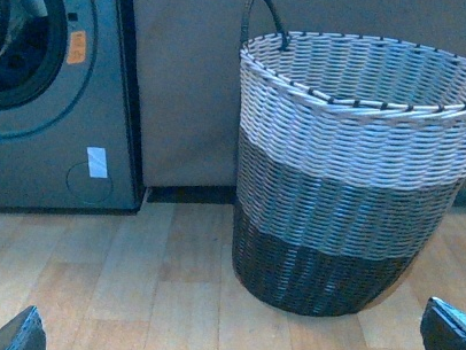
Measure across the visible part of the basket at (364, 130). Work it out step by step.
True span ≈ 53.5 cm
Edges: (338, 315), (391, 39)
Span in the image = sqrt((391 - 338)^2 + (315 - 39)^2) = 281 px
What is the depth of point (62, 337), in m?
0.819
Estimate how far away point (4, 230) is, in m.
1.099
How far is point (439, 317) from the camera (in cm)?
9.4
